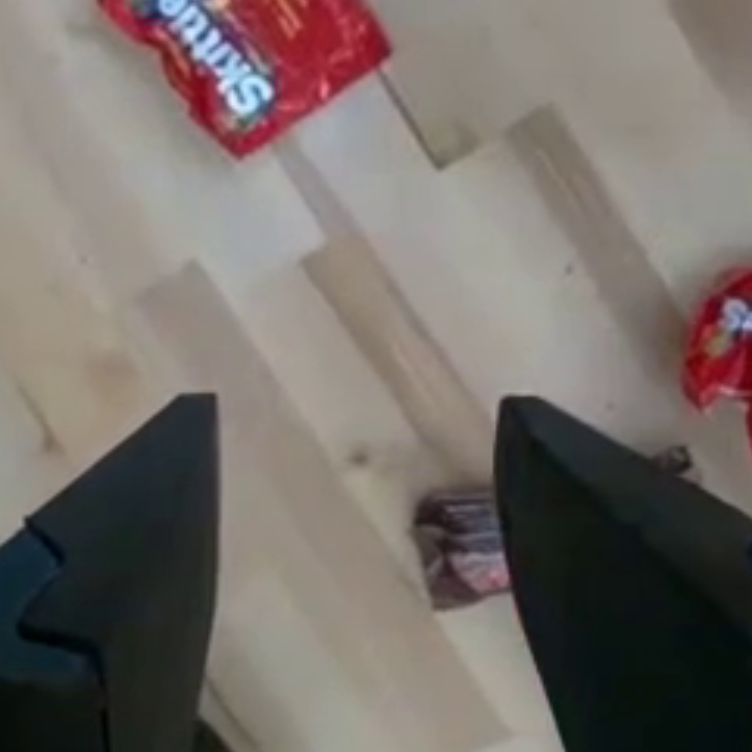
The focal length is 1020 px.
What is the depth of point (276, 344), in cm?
36.4
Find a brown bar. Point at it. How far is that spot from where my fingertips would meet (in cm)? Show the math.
Where the fingertips would meet: pixel (386, 452), depth ≈ 10.9 cm
Brown bar: pixel (463, 544), depth ≈ 34.9 cm
Ahead = object depth - fingertip depth = 34.9 - 10.9 = 24.0 cm
Right of the fingertips ≈ 5.0 cm
Down from the fingertips ≈ 7.3 cm
Distance = sqrt(ahead^2 + right^2 + down^2) = sqrt(24.0^2 + 5.0^2 + 7.3^2) = 25.6 cm
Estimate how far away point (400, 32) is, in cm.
33.2
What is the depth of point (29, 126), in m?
0.362
